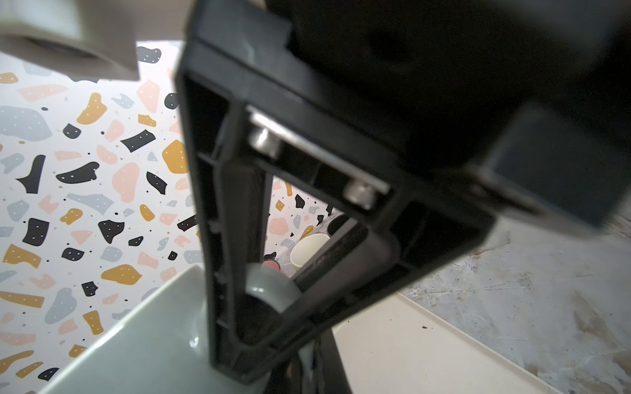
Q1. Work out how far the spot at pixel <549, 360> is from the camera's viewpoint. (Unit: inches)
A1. ~9.6 inches

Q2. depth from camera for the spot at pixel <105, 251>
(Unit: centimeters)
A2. ~43.9 centimeters

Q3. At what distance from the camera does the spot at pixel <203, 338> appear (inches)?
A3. ~3.0 inches

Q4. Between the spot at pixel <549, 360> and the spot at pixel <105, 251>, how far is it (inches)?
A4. ~27.7 inches

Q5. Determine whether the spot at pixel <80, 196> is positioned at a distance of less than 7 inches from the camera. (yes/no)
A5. No

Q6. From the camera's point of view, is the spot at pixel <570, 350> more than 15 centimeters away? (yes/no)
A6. Yes

